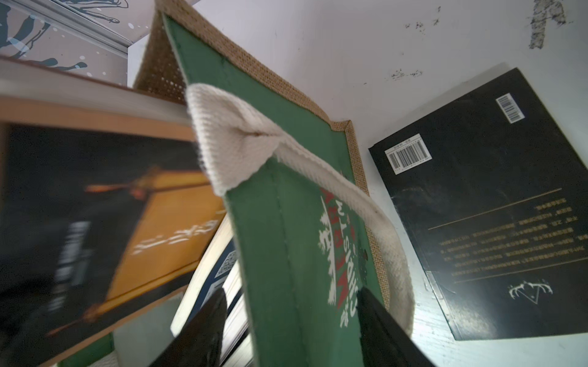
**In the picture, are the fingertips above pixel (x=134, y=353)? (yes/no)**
Yes.

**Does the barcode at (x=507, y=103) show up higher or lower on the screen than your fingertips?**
The barcode at (x=507, y=103) is higher in the picture.

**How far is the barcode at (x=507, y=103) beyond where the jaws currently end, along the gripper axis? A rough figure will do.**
That'd be 0.14 metres.

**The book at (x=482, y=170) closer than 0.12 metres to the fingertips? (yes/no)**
no

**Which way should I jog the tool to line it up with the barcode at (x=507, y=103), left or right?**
I'm going with right.

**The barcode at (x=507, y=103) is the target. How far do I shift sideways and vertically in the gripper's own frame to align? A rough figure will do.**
The gripper should go 0.20 metres right and 0.06 metres up.

